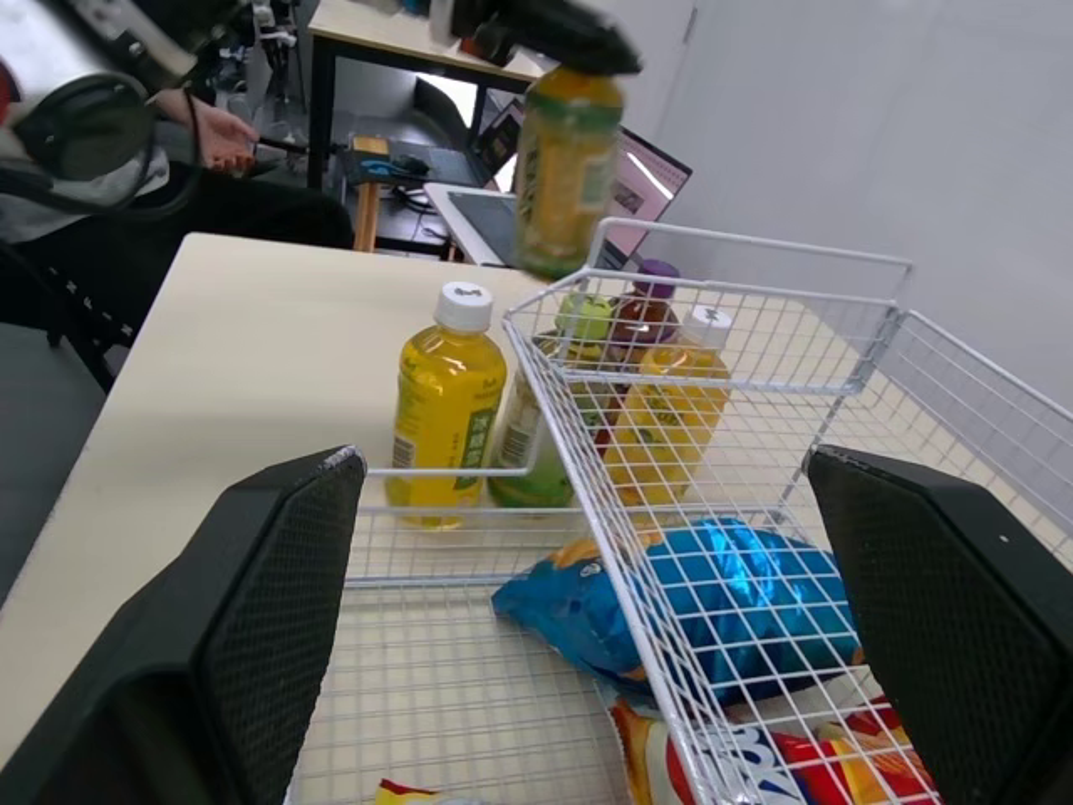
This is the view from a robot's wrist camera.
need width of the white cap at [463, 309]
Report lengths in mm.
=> 32
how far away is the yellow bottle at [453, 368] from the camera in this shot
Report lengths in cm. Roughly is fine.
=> 38
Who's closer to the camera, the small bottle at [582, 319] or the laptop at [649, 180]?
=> small bottle
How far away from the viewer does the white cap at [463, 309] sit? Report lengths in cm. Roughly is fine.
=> 38
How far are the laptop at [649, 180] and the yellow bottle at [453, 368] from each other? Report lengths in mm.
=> 931
